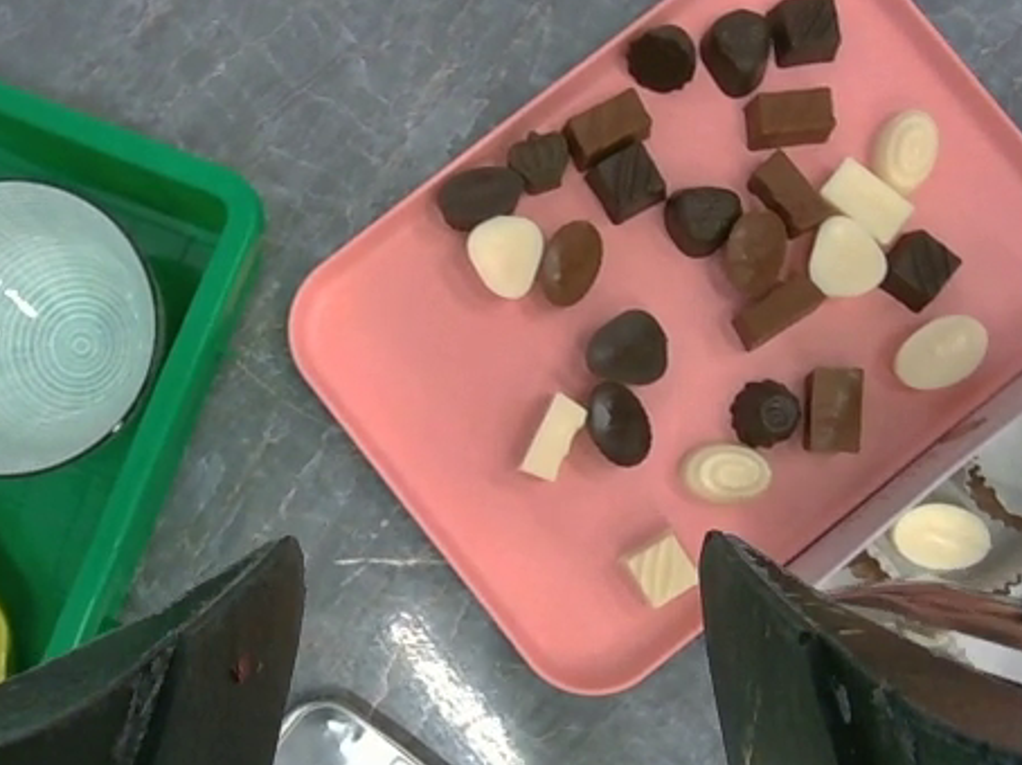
Q1. Width across the chocolate located at 701,214, please.
A1. Roughly 0.029 m

Q2. What's the distance between the pink tray located at 440,372 and the bowl located at 10,311?
A2. Roughly 0.176 m

Q3. what is distance of the chocolate located at 701,214 to the camera
A3. Roughly 0.369 m

